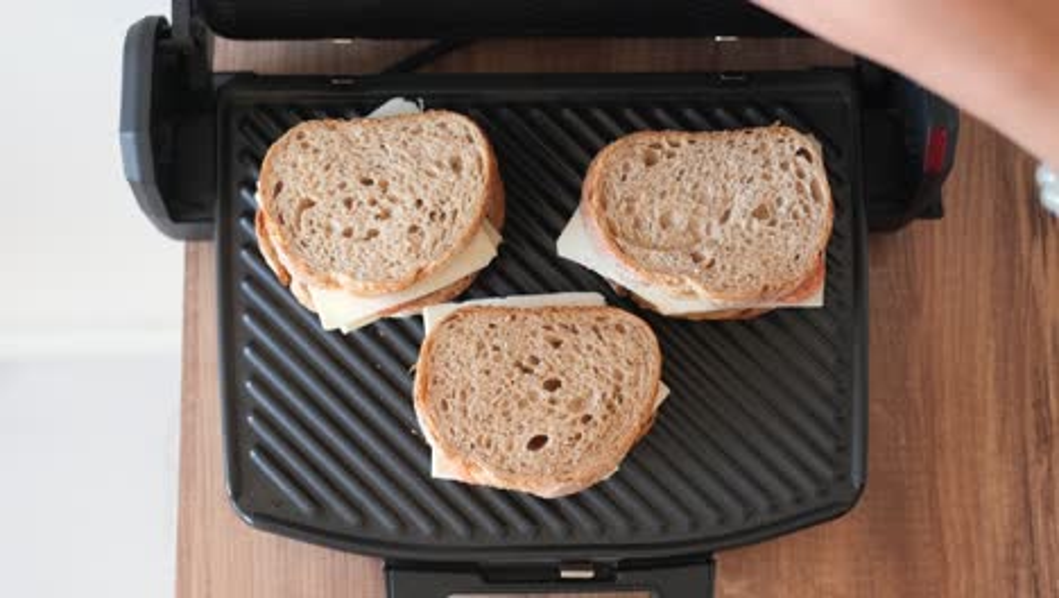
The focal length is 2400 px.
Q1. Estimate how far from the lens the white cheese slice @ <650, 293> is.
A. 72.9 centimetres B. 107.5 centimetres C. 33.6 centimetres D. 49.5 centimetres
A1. B. 107.5 centimetres

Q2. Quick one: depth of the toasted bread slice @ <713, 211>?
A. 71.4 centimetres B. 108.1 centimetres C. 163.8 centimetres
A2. B. 108.1 centimetres

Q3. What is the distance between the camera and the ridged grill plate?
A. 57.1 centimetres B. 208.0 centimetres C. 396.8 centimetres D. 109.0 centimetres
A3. D. 109.0 centimetres

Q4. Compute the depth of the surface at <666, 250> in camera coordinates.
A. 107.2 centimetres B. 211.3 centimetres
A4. A. 107.2 centimetres

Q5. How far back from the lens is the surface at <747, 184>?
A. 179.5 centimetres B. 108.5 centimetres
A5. B. 108.5 centimetres

